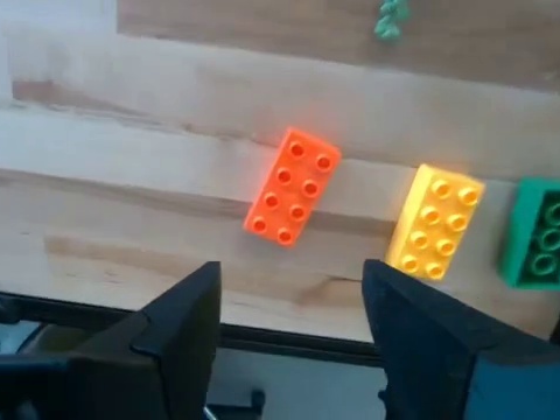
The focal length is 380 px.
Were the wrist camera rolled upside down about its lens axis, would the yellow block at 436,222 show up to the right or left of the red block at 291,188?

left

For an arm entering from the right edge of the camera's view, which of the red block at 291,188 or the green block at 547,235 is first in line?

the green block

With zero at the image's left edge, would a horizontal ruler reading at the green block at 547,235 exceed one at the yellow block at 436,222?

yes

